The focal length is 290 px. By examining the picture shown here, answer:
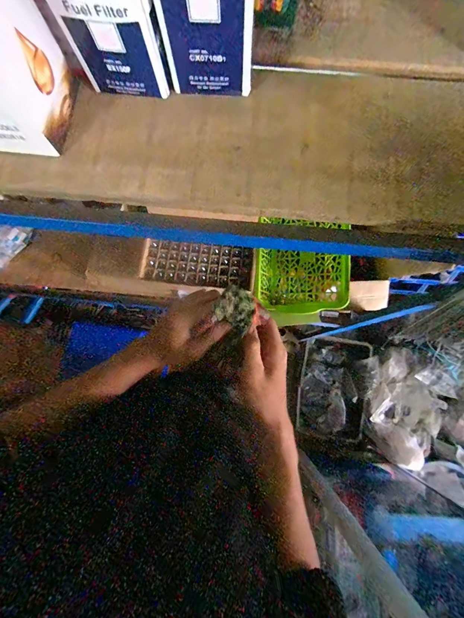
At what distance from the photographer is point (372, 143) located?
31.0cm

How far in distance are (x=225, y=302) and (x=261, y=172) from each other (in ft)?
0.482

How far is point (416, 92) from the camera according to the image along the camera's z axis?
32.8 centimetres

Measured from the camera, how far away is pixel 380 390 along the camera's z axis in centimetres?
119.0

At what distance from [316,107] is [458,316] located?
1169mm

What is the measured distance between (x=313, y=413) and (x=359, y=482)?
0.939 feet

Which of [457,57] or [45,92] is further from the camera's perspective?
[457,57]

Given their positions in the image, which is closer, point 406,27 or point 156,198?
point 156,198

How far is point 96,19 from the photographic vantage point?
250mm

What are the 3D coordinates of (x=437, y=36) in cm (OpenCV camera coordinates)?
(24.0, -31.9, 33.8)

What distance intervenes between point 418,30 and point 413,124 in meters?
0.131

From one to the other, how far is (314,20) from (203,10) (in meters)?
0.183

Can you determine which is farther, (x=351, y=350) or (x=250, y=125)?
(x=351, y=350)

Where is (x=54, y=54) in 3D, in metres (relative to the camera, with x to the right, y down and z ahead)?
(-0.176, -0.254, 0.288)

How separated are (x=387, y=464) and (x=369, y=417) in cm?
17.1

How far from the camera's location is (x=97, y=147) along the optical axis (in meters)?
0.314

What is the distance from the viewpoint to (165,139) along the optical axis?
1.037ft

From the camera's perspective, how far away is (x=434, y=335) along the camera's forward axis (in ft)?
3.874

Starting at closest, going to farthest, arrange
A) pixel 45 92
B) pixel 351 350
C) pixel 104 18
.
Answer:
pixel 104 18, pixel 45 92, pixel 351 350

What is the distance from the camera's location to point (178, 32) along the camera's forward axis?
0.869 feet

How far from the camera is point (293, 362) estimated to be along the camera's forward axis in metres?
1.272

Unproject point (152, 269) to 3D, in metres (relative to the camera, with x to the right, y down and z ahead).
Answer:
(-0.190, -0.094, 0.687)

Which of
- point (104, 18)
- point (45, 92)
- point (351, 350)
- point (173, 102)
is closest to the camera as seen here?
point (104, 18)
